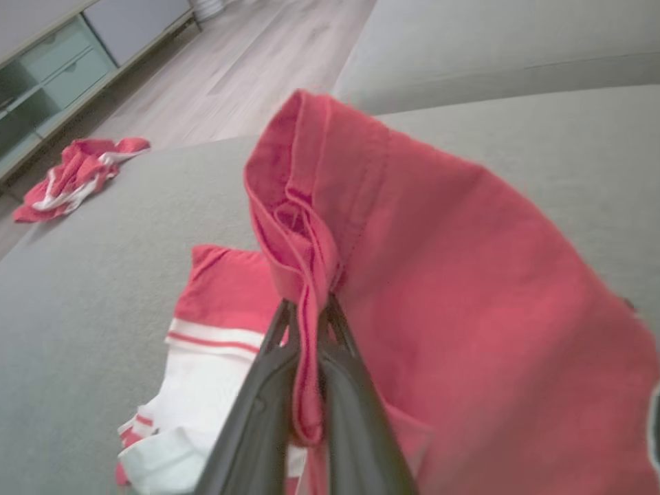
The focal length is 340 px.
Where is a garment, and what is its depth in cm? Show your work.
Pixel: (94, 157)
Edges: (19, 222), (113, 143)
Size in pixels = √((113 - 19)² + (222 - 143)²) = 123 px
Physical size ≈ 19.1 cm
Distance = focal length · physical size / size in pixels = 340 · 19.1 / 123 = 52.8 cm
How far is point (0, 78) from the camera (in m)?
1.663
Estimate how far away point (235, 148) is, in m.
0.430
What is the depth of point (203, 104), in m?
1.668
